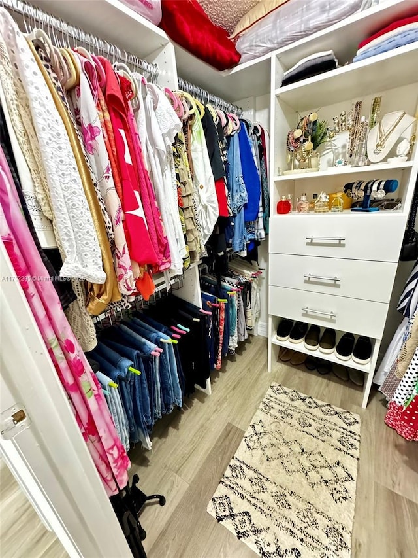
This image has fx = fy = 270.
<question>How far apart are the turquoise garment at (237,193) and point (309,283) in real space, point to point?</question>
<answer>1.9 feet</answer>
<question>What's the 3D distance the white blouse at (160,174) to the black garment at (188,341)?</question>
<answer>2.4 feet</answer>
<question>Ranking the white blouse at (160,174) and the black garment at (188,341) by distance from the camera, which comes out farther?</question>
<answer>The black garment</answer>
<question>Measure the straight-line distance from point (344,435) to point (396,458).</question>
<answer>0.7 feet</answer>
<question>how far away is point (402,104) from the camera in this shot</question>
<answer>4.2 feet</answer>
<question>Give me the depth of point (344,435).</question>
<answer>4.3 feet</answer>
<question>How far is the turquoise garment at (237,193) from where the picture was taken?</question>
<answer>4.5 feet</answer>
